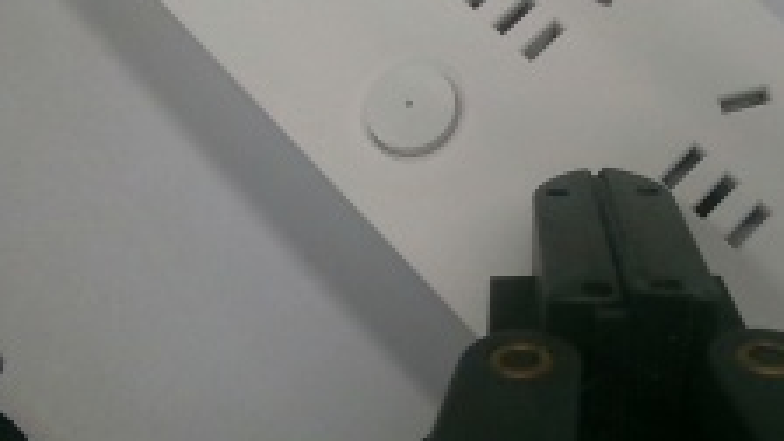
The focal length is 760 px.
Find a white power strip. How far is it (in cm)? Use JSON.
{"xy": [477, 29], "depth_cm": 12.0}
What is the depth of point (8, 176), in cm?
15.1
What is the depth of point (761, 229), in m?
0.110
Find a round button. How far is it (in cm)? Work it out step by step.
Position in the image: (411, 113)
Opposite edges: (365, 110), (456, 110)
Apparent span = 456 - 365 = 91 px
True span ~ 1.4 cm
Depth = focal length * true span / apparent span = 760 * 1.4 / 91 = 11.7 cm
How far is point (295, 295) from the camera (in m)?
0.143
